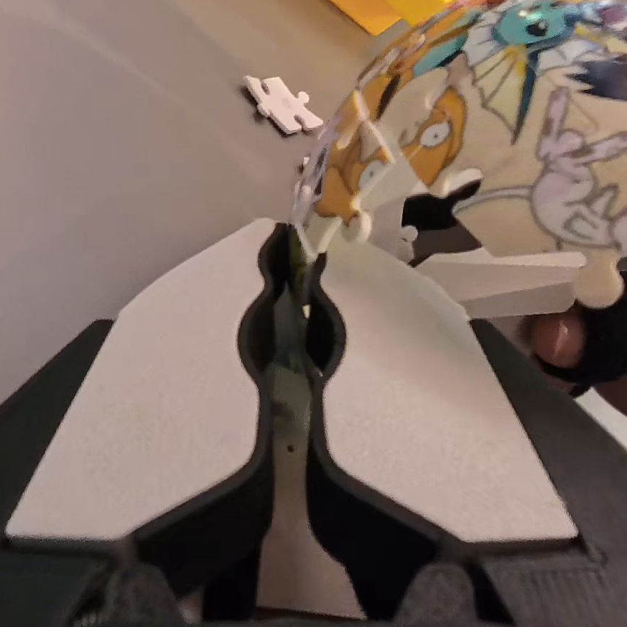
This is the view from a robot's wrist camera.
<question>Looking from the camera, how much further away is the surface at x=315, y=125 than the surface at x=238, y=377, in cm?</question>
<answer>around 15.4 cm</answer>
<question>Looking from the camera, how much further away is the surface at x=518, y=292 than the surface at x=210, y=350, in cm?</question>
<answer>around 8.2 cm</answer>
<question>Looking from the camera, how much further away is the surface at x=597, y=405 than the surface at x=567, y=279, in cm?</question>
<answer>around 18.7 cm</answer>
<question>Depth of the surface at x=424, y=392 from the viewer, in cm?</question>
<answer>around 8.3 cm</answer>
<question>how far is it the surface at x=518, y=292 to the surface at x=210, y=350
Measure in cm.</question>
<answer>around 11.2 cm</answer>
